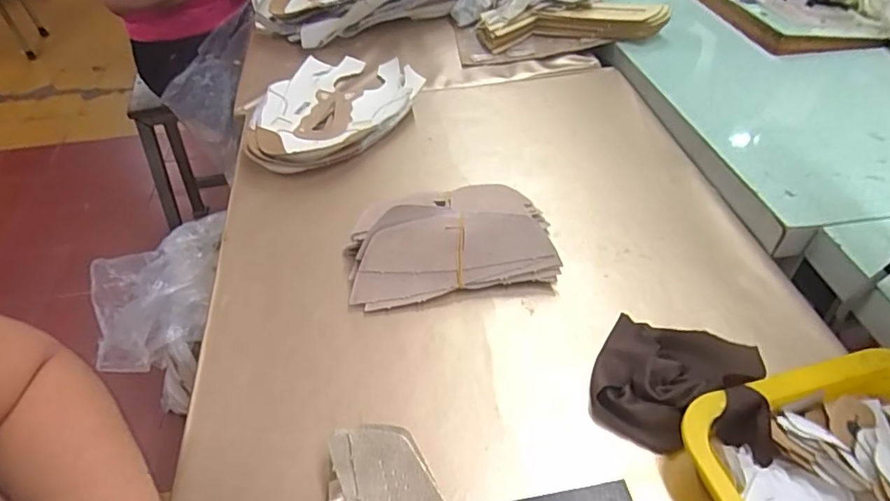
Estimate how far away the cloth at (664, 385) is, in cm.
40.3
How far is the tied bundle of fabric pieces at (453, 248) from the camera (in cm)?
48.9
